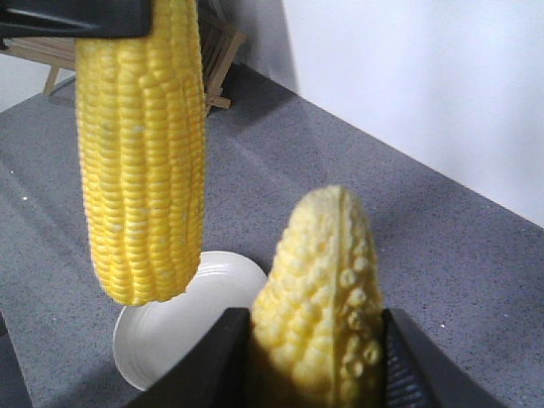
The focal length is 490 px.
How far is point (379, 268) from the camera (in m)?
0.612
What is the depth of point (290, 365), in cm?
8.8
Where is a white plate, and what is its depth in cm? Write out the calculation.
Pixel: (157, 332)
Opposite edges: (116, 363), (248, 259)
Size in pixels = √((248 − 116)² + (363 − 259)²) = 168 px
Actual size ≈ 19.4 cm
Distance from the camera = focal length × actual size / size in pixels = 490 × 19.4 / 168 = 56.6 cm
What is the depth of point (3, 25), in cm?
17.0
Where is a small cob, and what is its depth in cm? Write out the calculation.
Pixel: (315, 352)
Opposite edges: (253, 330), (381, 330)
Size in pixels = 381 − 253 = 128 px
Actual size ≈ 2.8 cm
Distance from the camera = focal length × actual size / size in pixels = 490 × 2.8 / 128 = 10.7 cm
